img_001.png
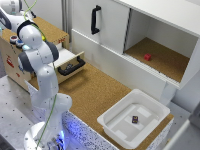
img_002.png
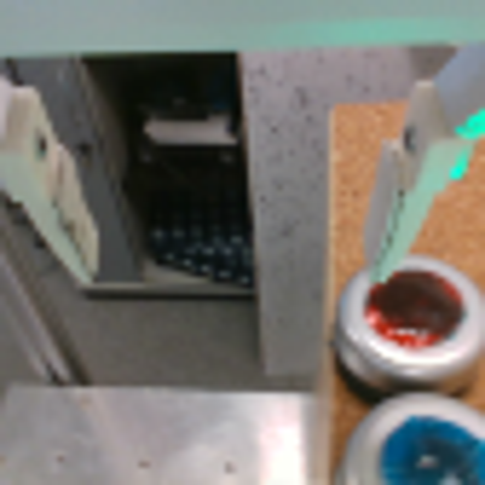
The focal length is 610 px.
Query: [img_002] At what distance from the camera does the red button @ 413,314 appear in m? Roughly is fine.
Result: Approx. 0.3m
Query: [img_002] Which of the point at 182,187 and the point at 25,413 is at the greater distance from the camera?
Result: The point at 182,187
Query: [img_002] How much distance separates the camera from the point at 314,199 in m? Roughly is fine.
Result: Approx. 1.3m
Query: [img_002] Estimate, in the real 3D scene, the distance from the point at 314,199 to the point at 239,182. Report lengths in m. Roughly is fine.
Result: Approx. 0.6m
